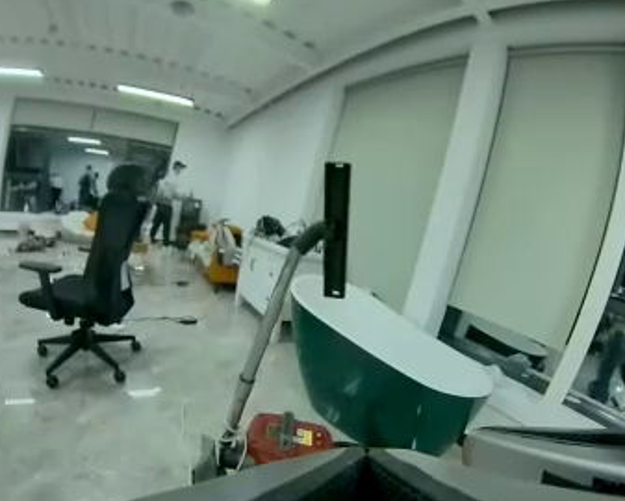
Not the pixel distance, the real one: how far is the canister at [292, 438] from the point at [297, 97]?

around 3.91 meters

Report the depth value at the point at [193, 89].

around 4.29 meters

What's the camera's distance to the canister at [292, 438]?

around 0.66 meters

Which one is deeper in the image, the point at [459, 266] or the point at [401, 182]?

the point at [401, 182]

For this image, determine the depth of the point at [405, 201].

around 2.14 meters

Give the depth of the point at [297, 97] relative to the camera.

around 3.64 meters

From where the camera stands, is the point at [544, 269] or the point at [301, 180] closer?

the point at [544, 269]

